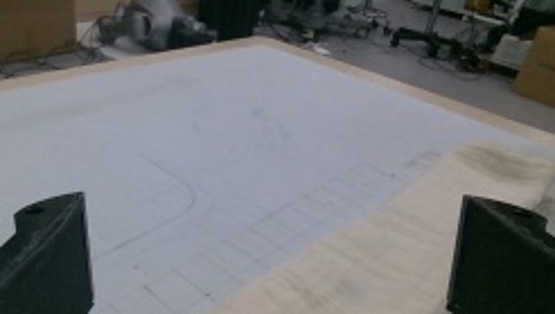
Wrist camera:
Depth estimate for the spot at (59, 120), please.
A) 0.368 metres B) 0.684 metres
A

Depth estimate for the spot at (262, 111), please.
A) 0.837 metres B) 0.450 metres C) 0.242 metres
B

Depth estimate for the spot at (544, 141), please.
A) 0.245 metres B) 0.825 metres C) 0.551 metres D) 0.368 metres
C

